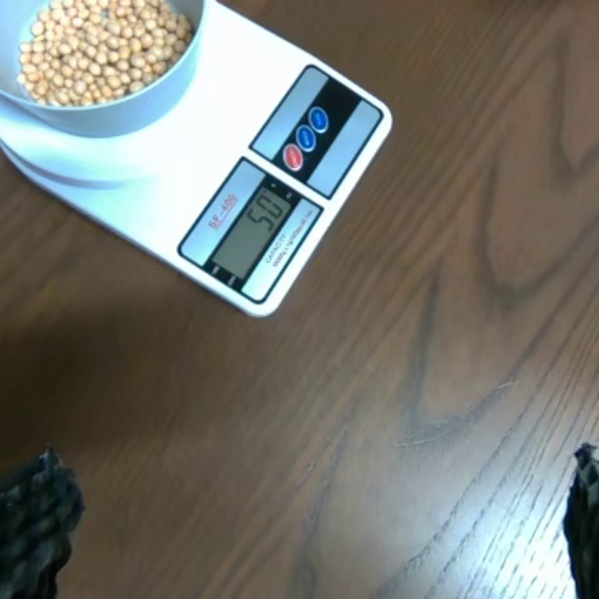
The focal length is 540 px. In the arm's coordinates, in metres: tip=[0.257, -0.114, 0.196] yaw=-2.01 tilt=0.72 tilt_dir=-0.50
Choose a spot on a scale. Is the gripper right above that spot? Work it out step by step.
Scale: at (275, 167)
Spot straight below the gripper: (303, 460)
Error right in the picture ≈ -0.021 m
Error up in the picture ≈ 0.162 m
Picture right, in the arm's axes = (cos(yaw), sin(yaw)) = (cos(-2.01), sin(-2.01)) = (-0.425, -0.905)
Picture up, in the arm's axes = (-sin(yaw), cos(yaw)) = (0.905, -0.425)
Move = error right × picture right + error up × picture up = -0.021 × (-0.425, -0.905) + 0.162 × (0.905, -0.425) = (0.156, -0.050) m
Goal = tip + move = (0.257, -0.114) + (0.156, -0.050) = (0.413, -0.164) m
Distance to move = √(0.156² + (-0.050)²) = 0.164 m
Lined up (within 0.02 m)? 0.164 ≥ 0.02, so no
